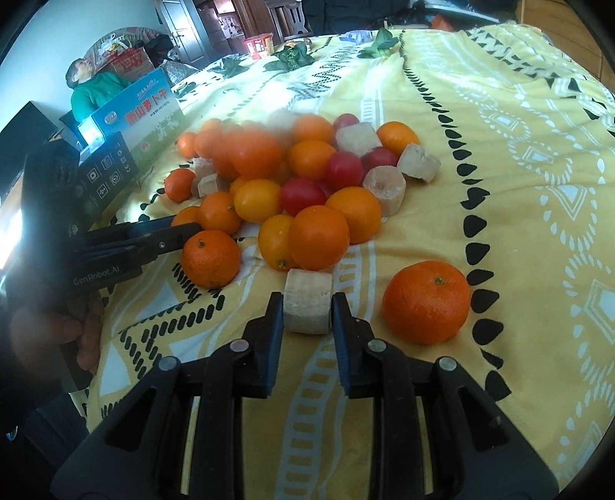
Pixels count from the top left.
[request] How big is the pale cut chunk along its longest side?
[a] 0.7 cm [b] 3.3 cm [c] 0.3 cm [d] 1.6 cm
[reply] [b] 3.3 cm
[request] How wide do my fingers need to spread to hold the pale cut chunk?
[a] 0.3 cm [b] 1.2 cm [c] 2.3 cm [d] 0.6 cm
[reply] [c] 2.3 cm
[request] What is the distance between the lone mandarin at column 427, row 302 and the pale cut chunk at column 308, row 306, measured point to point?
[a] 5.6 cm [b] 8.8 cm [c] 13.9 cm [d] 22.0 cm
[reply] [a] 5.6 cm
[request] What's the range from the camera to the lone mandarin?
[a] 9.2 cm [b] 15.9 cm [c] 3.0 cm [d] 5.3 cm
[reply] [a] 9.2 cm
